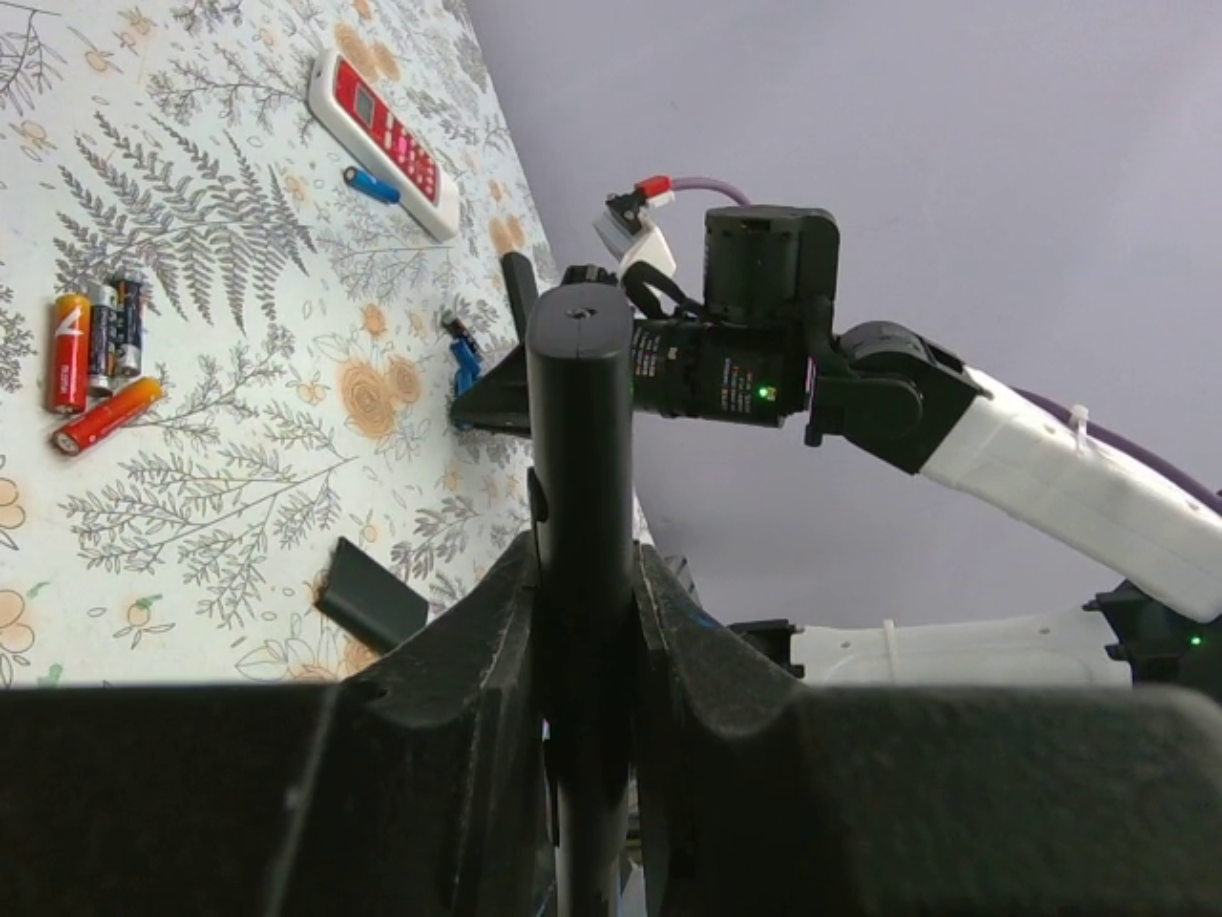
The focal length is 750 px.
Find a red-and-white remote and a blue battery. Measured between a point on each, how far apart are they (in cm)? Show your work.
Red-and-white remote: pixel (346, 104), depth ~ 44.5 cm
Blue battery: pixel (358, 180), depth ~ 45.4 cm
Offset across the image ~ 4.3 cm
Depth offset = 45.4 - 44.5 = 0.9 cm
Distance = sqrt(offset across the image**2 + depth offset**2) = sqrt(4.3**2 + 0.9**2) = 4.4 cm
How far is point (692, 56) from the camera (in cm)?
71.6
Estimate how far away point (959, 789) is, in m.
0.032
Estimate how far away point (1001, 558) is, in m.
0.730
